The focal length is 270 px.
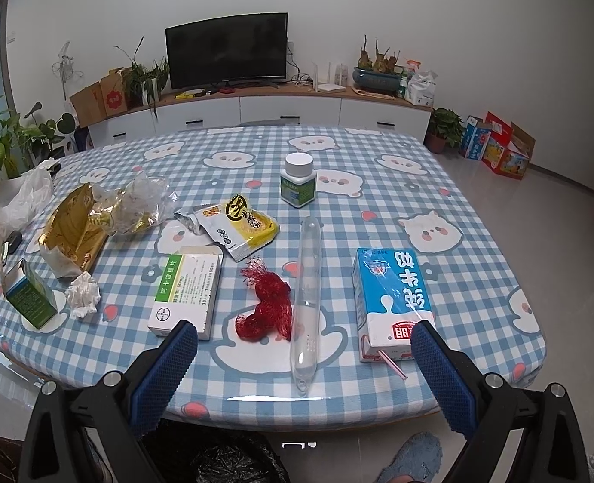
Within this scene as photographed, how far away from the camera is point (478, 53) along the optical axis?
1.177 metres

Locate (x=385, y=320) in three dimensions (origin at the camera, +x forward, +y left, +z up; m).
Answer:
(0.210, -0.075, -0.067)

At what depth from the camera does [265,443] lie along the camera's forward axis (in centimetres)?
31.6

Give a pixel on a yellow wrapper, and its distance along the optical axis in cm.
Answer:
(241,226), 33.5 cm

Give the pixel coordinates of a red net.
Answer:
(266, 306)

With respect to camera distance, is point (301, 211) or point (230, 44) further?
point (230, 44)

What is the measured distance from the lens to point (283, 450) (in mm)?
491

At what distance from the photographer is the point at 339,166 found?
470 mm

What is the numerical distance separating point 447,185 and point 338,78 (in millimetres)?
1339

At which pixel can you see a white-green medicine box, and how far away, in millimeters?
(185, 291), 247 millimeters

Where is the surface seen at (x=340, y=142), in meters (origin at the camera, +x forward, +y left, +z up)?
(0.547, -0.093, 0.217)

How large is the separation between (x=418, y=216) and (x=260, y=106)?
1.280m

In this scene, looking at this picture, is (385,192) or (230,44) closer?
(385,192)

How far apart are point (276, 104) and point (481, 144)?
1542 millimetres

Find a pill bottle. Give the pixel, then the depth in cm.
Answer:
(297,179), 34.7 cm

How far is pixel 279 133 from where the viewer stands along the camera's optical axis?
576mm

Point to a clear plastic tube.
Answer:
(307, 301)

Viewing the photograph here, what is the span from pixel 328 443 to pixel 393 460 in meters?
0.175

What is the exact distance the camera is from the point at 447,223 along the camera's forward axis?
1.211 feet

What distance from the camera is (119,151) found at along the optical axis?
0.556 meters

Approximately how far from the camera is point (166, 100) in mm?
1310

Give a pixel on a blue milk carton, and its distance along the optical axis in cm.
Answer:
(390,301), 22.4 cm

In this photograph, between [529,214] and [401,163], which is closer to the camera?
[401,163]
